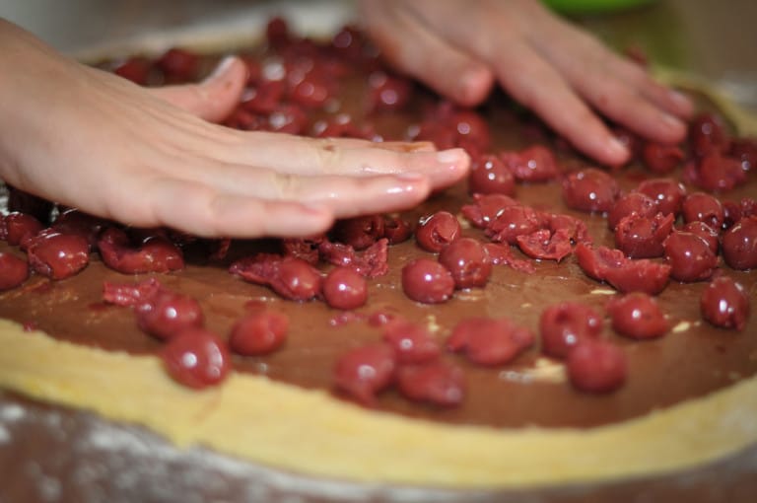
For the surface at (586, 88) versus the glossy cherry located at (490, 340), closer to the camera is the glossy cherry located at (490, 340).
Of the surface at (43, 124) and the surface at (511, 53), the one farther from the camera is the surface at (511, 53).
From the lens, the cherry located at (623, 269) is about 33.9 centimetres away.
Seen from the camera, the surface at (704, 336) lies at a depth of 32.5 centimetres.
As the crow flies, the glossy cherry located at (490, 340) to the cherry located at (623, 269) is 5.0 centimetres.
